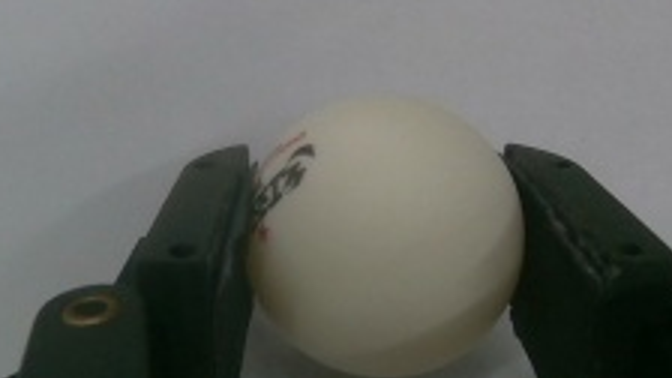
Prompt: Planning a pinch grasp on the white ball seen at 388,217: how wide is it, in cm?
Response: 3.3 cm

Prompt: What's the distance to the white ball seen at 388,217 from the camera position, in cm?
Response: 6.9 cm

